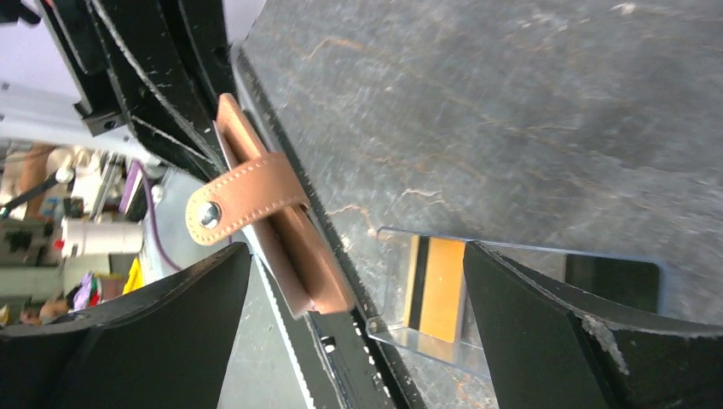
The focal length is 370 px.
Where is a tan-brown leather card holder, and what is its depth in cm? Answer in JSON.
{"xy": [257, 195], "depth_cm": 12.9}
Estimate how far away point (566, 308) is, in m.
0.080
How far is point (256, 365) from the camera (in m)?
0.529
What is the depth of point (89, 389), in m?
0.062
